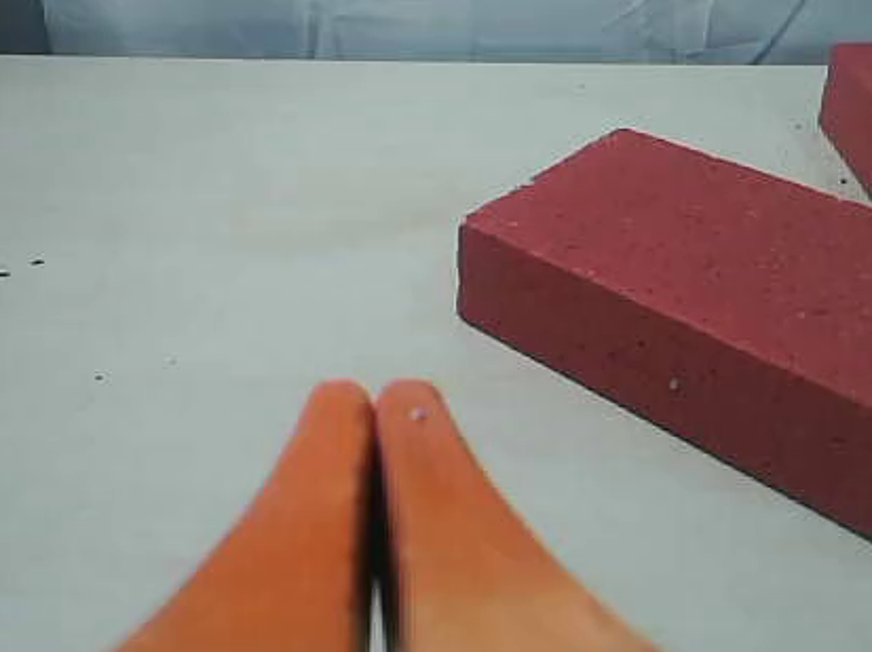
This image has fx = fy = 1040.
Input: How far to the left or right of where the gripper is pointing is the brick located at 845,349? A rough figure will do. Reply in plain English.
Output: Centering the tool tip on the brick located at 845,349 calls for a sideways translation of 6 inches right.
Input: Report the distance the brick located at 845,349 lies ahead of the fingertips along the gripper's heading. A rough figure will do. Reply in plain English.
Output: Measured along the approach axis, the fingertips are short of the brick located at 845,349 by 8 inches.
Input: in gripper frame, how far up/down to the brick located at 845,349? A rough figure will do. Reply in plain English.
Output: For the arm to point straight at the brick located at 845,349, its up/down shift in the tool frame is 4 inches down.
